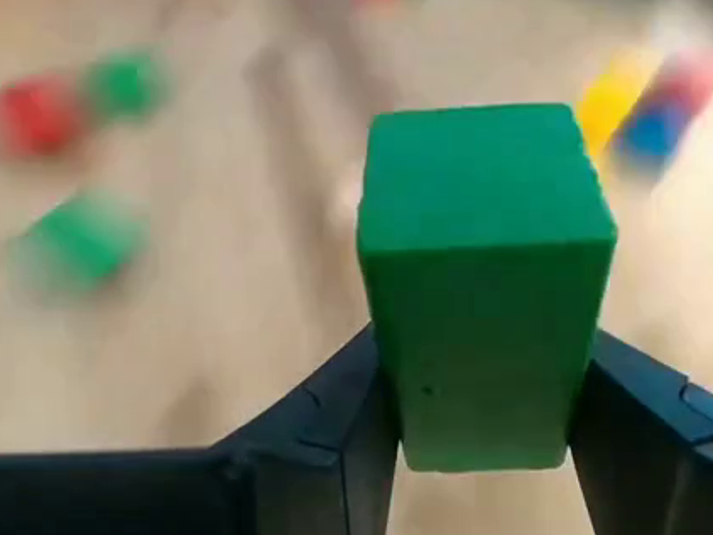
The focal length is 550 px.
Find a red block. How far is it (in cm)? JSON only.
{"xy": [36, 110], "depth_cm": 27.3}
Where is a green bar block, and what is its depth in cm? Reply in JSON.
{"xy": [485, 226], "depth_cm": 6.5}
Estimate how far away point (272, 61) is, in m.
0.348
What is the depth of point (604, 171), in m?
0.346
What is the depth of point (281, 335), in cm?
25.5
